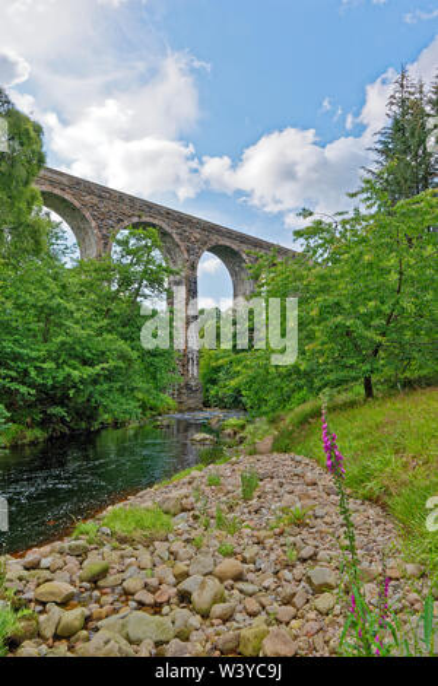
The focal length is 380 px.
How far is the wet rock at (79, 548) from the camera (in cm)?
286.8
